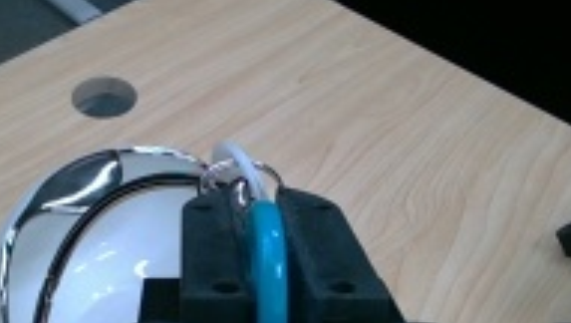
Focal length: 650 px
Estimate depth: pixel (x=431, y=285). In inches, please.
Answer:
16.3 inches
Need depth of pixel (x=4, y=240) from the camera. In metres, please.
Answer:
0.252 metres
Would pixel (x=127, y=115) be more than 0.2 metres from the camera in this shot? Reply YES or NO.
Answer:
YES
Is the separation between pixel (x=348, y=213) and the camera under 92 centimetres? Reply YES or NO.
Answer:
YES
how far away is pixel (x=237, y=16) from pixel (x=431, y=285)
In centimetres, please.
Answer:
30.3 centimetres
